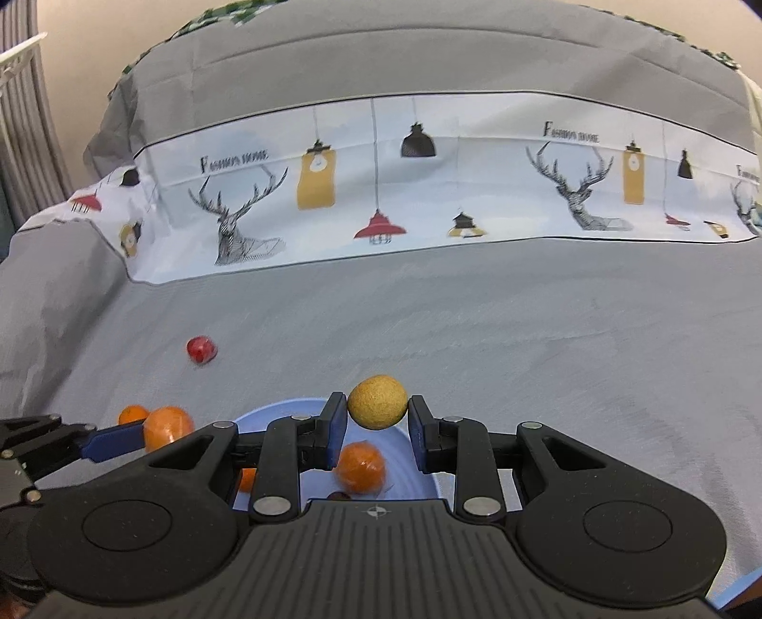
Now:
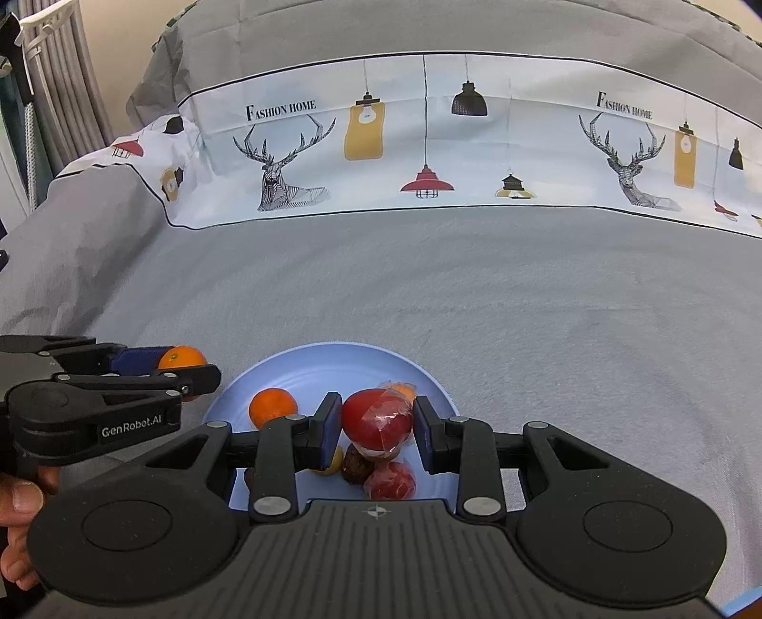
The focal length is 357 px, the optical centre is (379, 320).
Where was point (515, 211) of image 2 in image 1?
[468, 250]
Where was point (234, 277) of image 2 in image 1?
[197, 336]
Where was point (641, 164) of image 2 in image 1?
[590, 188]
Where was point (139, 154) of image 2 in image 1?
[98, 208]
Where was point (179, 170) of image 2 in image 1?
[137, 225]
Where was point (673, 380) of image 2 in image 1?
[636, 399]
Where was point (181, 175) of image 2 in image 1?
[139, 230]
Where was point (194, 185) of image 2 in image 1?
[152, 239]
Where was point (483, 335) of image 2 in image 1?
[444, 379]
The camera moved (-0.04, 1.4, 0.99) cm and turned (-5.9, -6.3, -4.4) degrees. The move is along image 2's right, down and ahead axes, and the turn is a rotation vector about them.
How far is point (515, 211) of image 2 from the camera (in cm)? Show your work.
Match in image 1: (468, 250)
Lens distortion: too large to triangulate
Depth by eye ≈ 45.5 cm
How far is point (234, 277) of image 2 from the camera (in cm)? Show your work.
Match in image 1: (197, 336)
Lens distortion: too large to triangulate
Depth by eye ≈ 41.3 cm
